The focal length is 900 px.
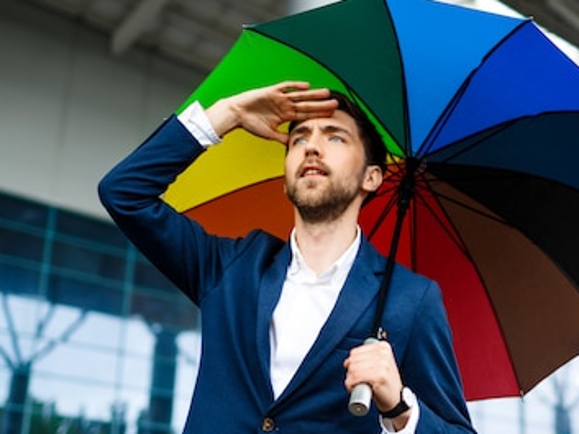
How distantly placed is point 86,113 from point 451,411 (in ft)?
64.9

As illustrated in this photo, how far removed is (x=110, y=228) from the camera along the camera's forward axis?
21.3m

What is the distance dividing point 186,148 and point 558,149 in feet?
3.79

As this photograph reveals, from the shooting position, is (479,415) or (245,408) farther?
(479,415)

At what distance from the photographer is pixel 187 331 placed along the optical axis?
21820 mm

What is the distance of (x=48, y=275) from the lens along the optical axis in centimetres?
1999

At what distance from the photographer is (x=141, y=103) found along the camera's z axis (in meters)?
22.1

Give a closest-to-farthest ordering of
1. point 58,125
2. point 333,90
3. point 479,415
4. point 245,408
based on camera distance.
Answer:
1. point 245,408
2. point 333,90
3. point 58,125
4. point 479,415

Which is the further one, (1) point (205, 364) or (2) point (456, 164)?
(2) point (456, 164)

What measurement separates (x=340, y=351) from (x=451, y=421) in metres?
0.34

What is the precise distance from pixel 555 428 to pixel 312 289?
30.0 meters

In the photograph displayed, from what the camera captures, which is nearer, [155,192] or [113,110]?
[155,192]

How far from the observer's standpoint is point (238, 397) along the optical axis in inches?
85.2

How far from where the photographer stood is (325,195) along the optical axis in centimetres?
235

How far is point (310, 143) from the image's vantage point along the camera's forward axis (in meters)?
2.41

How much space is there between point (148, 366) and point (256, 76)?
743 inches

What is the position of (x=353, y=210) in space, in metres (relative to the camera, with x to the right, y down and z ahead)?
(0.17, -0.02, 2.44)

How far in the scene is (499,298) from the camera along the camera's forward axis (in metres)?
3.00

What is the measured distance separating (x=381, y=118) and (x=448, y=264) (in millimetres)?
638

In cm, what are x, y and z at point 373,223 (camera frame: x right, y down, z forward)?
(28, 2, 303)

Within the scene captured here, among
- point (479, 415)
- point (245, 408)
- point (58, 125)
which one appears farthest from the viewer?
point (479, 415)

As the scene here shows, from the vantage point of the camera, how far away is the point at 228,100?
253cm

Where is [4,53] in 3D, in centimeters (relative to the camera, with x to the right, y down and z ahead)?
(-629, -362, 2010)
